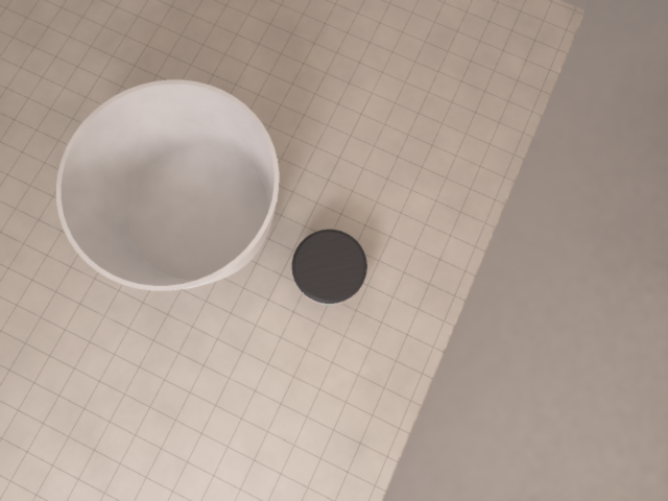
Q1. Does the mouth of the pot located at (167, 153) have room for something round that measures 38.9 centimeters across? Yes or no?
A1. No

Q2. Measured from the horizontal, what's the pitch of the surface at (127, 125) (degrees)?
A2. ~80°

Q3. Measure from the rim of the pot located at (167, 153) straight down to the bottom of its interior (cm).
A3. ~10.7 centimeters

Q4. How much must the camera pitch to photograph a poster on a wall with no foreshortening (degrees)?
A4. ~79°

